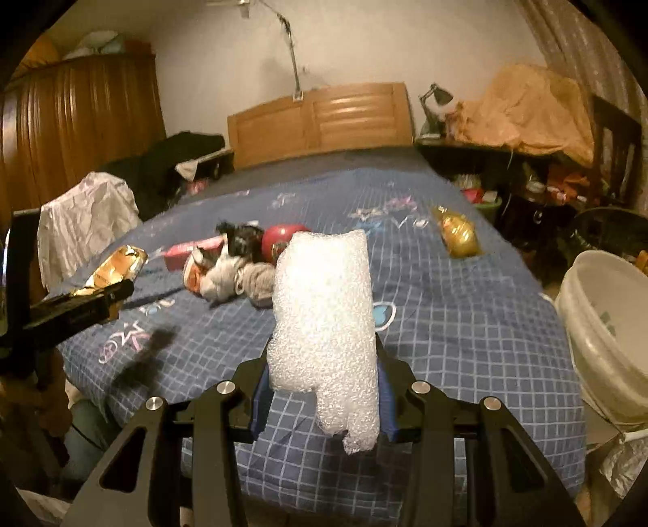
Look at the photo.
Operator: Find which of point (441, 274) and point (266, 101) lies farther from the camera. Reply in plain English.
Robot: Of point (441, 274) and point (266, 101), the one sitting further away is point (266, 101).
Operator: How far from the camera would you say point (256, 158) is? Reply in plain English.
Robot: In camera coordinates, point (256, 158) has a depth of 1.89 m.
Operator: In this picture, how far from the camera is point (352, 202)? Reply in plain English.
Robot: The depth of point (352, 202) is 0.58 m.
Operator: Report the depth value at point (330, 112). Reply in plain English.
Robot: Point (330, 112) appears at a camera distance of 1.60 m.
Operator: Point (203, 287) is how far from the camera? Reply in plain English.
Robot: From the viewpoint of this photo, point (203, 287) is 0.30 m away.
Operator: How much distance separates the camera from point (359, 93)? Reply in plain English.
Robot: Point (359, 93) has a depth from the camera of 1.48 m.
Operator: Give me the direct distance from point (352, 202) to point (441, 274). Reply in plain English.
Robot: Point (352, 202) and point (441, 274) are 0.37 m apart.
